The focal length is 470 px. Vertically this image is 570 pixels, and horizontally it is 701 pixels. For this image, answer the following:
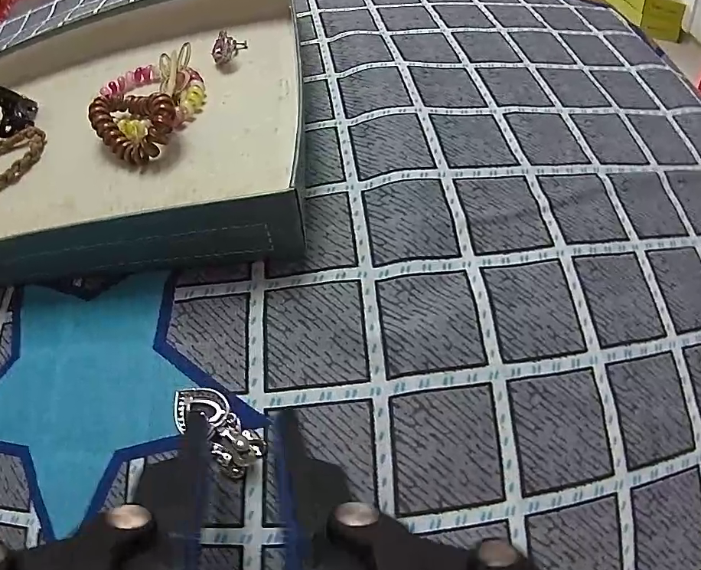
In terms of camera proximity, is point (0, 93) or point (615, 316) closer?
point (615, 316)

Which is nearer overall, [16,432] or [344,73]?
[16,432]

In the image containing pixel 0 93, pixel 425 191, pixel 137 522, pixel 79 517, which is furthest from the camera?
pixel 0 93

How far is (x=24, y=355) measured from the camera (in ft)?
0.505

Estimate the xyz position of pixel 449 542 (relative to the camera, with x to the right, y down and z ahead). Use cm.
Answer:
(3.2, 7.2, 11.9)

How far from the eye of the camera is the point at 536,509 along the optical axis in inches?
4.84

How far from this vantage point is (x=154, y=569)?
2.45 inches

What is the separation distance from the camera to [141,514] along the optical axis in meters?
0.070

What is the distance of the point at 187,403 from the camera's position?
0.143 metres

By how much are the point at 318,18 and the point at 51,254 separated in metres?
0.229

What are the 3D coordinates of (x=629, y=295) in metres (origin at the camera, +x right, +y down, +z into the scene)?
(0.110, 0.002, 0.160)

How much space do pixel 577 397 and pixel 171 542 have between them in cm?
12.9

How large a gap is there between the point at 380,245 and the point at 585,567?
0.132 m

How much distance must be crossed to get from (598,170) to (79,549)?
230 mm

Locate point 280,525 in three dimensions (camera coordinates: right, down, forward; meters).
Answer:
(-0.018, 0.070, 0.123)

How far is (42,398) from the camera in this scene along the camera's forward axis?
14.4 centimetres

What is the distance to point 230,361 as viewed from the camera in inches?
5.99

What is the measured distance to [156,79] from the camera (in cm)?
24.5

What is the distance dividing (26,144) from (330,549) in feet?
0.906

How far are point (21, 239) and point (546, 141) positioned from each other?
0.754ft

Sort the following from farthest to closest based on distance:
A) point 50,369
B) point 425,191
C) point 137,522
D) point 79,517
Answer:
point 425,191
point 50,369
point 79,517
point 137,522

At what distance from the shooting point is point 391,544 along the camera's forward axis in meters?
0.073

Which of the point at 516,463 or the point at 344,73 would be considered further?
the point at 344,73
